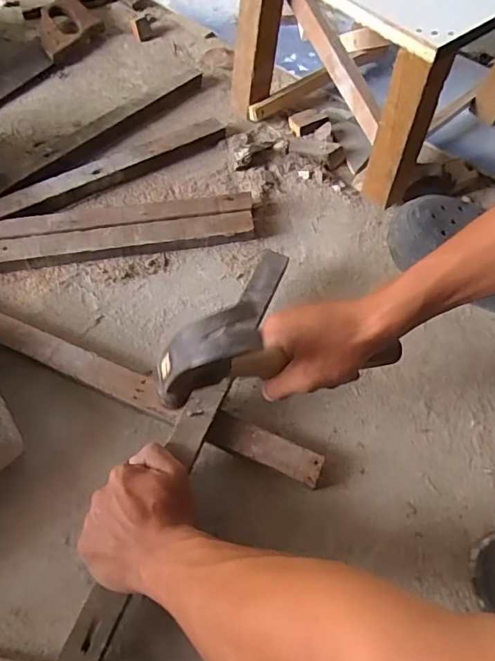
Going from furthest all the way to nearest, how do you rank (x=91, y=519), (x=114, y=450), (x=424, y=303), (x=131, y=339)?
(x=131, y=339) > (x=114, y=450) > (x=91, y=519) > (x=424, y=303)

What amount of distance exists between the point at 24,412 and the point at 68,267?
0.592 feet

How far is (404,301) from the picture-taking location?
36.6 cm

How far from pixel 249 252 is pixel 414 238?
19.2cm

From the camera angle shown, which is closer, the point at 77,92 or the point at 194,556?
the point at 194,556

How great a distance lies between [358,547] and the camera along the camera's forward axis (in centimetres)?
47.0

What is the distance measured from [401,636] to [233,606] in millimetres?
98

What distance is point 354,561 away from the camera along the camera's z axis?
466 millimetres

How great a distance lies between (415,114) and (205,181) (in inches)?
10.83

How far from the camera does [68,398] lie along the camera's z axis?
1.709 feet

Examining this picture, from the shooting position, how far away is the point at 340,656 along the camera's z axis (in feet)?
0.576

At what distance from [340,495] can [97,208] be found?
449 millimetres

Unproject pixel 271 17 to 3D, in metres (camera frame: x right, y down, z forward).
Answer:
(0.029, -0.387, 0.613)

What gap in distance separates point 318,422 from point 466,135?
499mm

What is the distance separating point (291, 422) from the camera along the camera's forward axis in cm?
52.7

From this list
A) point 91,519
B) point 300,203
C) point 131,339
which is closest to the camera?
point 91,519

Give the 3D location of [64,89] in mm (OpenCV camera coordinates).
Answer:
(-279, -367, 745)

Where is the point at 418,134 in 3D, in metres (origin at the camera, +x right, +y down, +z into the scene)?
(0.197, -0.227, 0.581)

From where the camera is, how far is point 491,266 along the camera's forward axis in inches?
13.76

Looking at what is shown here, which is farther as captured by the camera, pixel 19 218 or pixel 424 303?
pixel 19 218

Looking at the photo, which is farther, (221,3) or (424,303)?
(221,3)

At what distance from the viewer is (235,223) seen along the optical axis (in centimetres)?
61.2

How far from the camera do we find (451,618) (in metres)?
0.170
